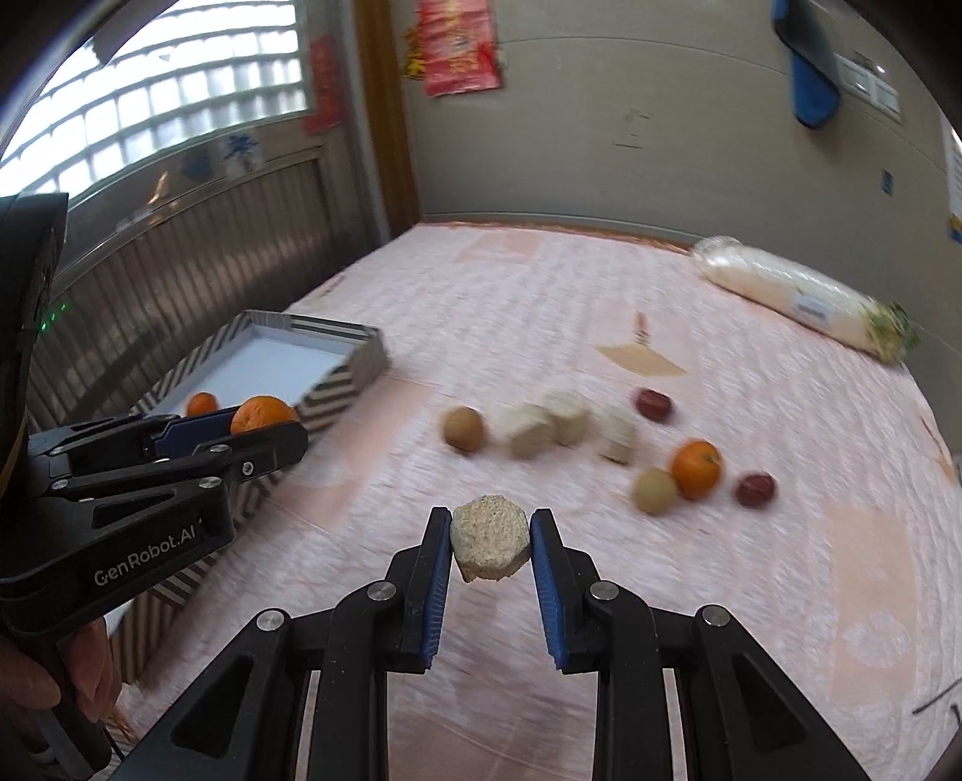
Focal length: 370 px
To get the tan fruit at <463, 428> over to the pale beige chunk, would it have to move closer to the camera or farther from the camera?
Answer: closer
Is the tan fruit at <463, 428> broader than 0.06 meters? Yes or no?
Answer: no
